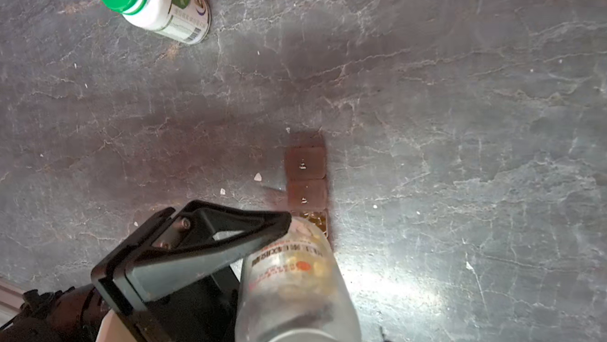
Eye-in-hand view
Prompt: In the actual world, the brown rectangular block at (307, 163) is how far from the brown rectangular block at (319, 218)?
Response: about 53 mm

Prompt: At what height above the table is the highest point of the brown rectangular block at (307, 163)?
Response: about 23 mm

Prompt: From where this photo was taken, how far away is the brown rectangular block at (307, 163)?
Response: about 298 mm

